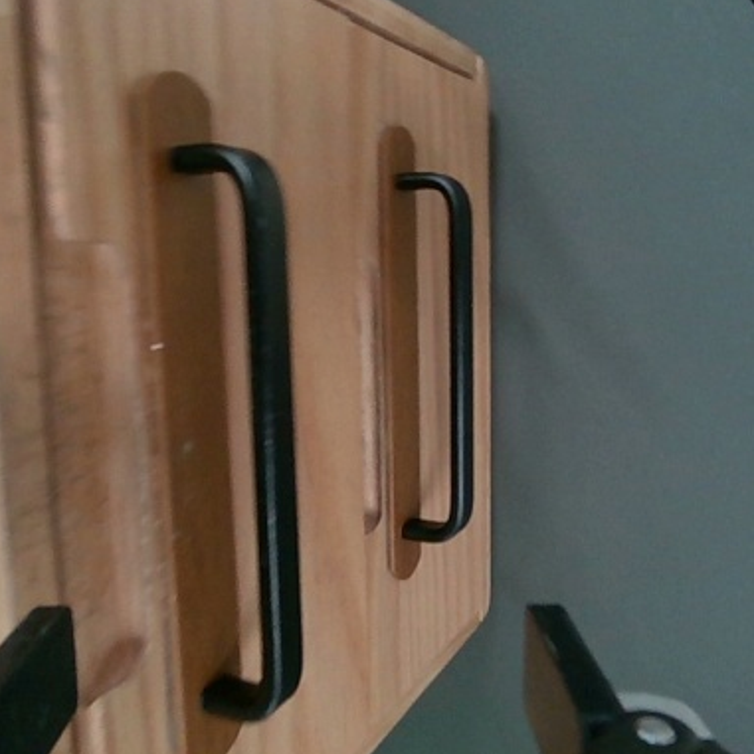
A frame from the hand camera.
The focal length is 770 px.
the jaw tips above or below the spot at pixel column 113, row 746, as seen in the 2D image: above
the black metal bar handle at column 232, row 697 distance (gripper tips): 8.9 cm
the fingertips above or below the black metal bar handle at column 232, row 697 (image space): above
